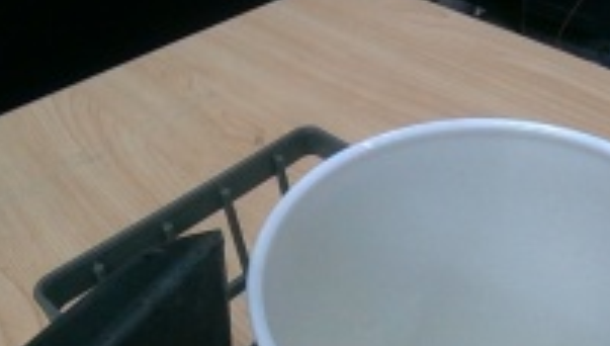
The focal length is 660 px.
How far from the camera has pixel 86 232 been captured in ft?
1.14

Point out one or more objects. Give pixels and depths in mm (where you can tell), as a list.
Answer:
- basket (204, 201): 191 mm
- cup (499, 332)

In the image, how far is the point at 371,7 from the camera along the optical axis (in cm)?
52.0

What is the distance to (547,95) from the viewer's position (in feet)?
1.30

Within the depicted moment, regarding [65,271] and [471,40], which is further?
[471,40]

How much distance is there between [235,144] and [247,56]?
0.10 m

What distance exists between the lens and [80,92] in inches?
18.08

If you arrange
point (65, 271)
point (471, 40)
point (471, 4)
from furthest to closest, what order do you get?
1. point (471, 4)
2. point (471, 40)
3. point (65, 271)

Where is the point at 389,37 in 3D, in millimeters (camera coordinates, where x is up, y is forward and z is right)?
(96, 478, 62)

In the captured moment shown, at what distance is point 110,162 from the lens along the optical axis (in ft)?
1.29

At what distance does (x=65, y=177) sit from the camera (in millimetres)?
387

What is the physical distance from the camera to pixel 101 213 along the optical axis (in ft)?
1.17

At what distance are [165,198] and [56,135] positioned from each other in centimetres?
10.1

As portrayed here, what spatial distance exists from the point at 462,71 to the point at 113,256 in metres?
0.31

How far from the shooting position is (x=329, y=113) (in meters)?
0.41

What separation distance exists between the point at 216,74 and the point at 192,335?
38.9 cm

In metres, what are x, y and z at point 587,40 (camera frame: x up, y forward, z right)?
(0.310, 1.475, 0.652)

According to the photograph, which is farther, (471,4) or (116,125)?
(471,4)
